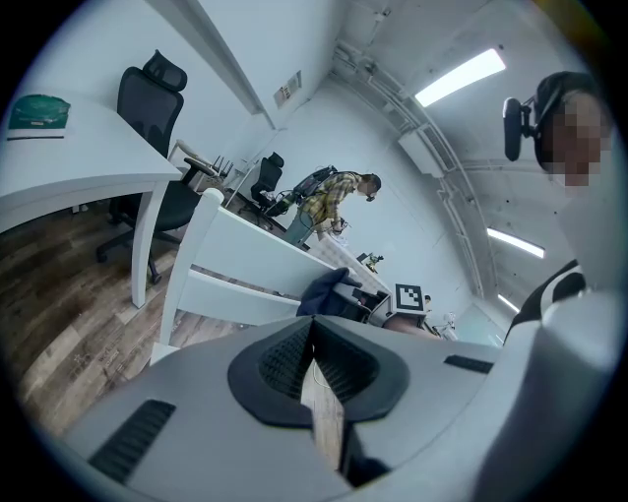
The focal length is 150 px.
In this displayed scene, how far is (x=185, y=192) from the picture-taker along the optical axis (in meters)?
0.74

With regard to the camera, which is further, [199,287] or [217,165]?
[217,165]

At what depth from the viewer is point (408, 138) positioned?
187.3 cm

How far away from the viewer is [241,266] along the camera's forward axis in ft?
0.74

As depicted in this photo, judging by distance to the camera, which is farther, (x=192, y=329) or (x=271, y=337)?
(x=192, y=329)

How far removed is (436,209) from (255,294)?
12.856 ft

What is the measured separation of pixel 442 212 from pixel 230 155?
170.43 inches

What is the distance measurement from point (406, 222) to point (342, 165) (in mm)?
1755

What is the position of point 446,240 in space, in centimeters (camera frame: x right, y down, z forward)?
(332.5, -24.1, 302.5)

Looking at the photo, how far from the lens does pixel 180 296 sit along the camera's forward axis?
0.20 m

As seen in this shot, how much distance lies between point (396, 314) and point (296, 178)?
2.68m

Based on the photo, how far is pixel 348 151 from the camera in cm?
232.2

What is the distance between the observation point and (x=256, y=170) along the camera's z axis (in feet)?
7.61

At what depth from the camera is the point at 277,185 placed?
8.175ft

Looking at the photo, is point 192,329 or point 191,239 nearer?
point 191,239

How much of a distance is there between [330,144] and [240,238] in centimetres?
281.3

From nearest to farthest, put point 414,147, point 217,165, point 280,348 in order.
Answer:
point 280,348 < point 217,165 < point 414,147

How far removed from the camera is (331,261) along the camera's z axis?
4.141 ft

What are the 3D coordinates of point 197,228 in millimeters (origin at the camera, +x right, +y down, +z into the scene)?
(-155, -29, 167)

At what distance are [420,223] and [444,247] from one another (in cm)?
112.2

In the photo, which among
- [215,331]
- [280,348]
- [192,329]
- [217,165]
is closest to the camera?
[280,348]

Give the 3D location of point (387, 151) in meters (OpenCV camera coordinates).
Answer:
(1.385, -1.871, 2.313)

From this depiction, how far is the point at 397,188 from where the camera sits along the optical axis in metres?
2.57
